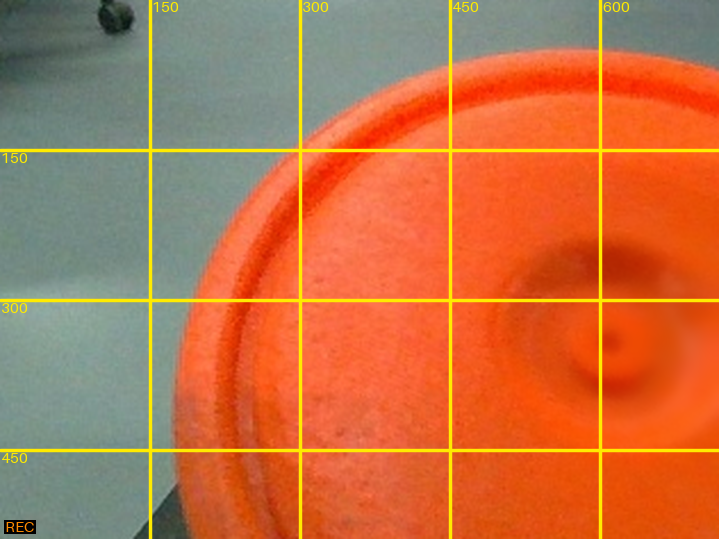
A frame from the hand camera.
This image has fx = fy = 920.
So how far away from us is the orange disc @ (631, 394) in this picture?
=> 6.6 cm
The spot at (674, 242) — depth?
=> 6.5 cm
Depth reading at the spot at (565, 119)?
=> 6.6 cm
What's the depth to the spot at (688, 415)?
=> 6.6 cm
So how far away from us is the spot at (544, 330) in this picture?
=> 6.7 cm
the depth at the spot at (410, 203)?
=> 6.6 cm
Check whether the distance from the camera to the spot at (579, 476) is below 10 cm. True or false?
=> true
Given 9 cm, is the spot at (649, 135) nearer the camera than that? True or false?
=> true
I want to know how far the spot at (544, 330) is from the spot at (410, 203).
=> 1.4 cm
